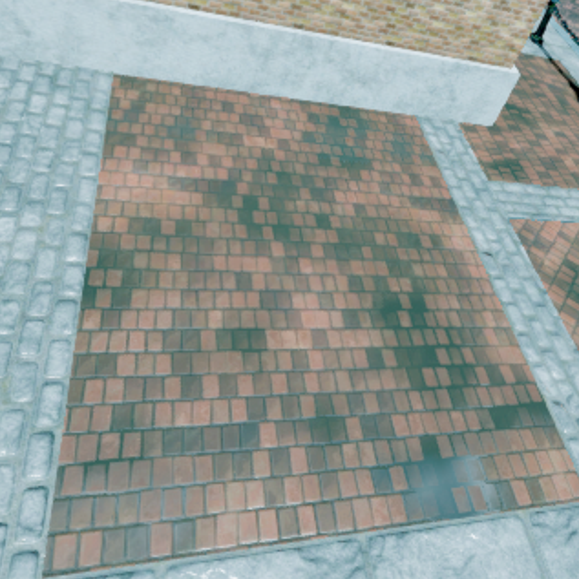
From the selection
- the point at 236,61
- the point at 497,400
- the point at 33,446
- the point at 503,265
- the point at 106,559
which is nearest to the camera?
the point at 106,559

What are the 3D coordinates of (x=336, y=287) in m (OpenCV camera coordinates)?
(0.46, -0.04, 5.31)

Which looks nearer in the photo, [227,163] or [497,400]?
[497,400]

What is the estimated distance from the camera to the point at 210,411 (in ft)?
14.3

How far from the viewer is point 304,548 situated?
391 cm

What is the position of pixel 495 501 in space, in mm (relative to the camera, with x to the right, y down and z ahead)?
(1538, 1526, 4361)

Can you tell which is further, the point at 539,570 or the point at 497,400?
the point at 497,400

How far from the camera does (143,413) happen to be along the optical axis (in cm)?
427

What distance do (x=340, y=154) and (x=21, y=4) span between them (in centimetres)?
355

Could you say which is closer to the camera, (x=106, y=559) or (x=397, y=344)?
(x=106, y=559)

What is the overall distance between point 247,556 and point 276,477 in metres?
0.51

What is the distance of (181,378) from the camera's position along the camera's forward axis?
4.48 metres

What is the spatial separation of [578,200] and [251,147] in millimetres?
4217

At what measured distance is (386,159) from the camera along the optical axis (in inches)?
264

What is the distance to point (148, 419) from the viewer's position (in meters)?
4.25

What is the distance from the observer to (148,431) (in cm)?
420

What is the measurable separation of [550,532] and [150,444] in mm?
2875

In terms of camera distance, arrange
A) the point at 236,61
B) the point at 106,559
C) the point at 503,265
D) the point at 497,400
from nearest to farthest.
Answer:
the point at 106,559 < the point at 497,400 < the point at 503,265 < the point at 236,61

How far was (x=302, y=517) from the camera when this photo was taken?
4041 mm

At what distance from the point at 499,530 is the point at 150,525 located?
7.66 ft

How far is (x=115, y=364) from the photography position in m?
4.46

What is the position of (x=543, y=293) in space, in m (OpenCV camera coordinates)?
(2.64, 0.03, 5.81)

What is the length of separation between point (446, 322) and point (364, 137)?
2.71 metres
